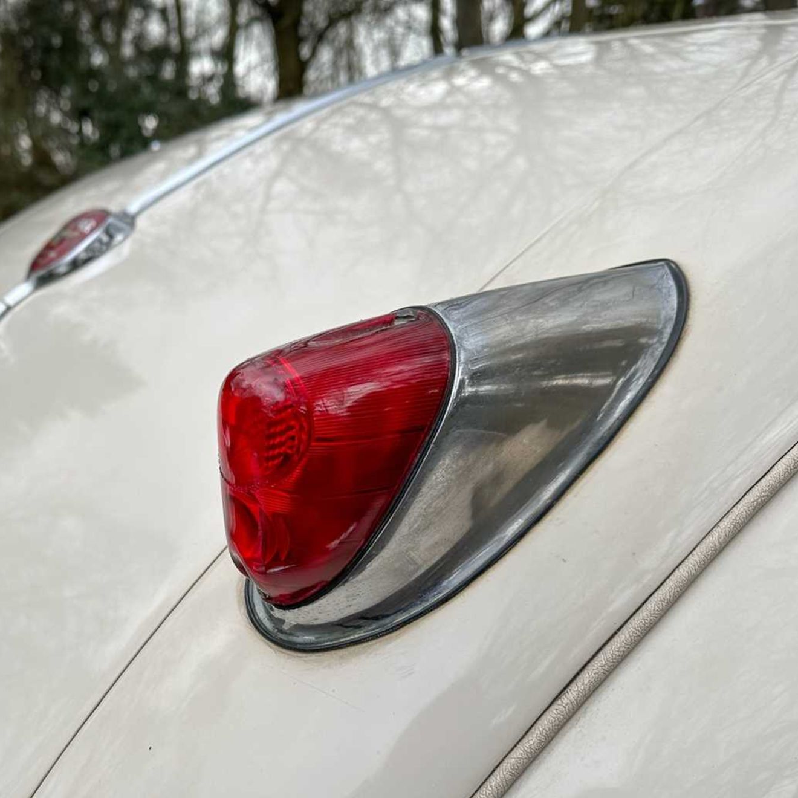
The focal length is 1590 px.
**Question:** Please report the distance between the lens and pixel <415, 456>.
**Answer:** About 0.464m.

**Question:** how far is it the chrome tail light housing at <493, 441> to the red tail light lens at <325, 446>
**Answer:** About 0.050m.

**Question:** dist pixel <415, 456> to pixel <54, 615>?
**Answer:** About 0.156m.

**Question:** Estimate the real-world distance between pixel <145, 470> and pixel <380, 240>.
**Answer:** About 0.133m.

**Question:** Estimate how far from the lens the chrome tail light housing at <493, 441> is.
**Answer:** About 0.465m.

